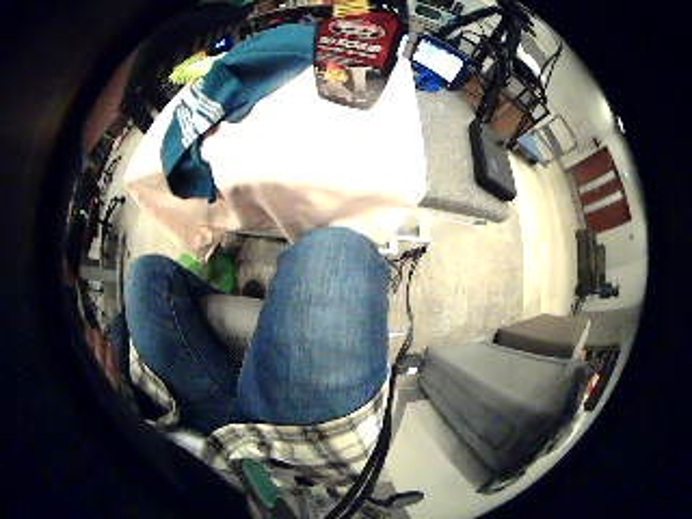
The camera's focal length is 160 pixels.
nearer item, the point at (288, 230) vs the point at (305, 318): point at (305, 318)
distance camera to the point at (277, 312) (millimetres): 121
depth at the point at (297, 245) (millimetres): 170
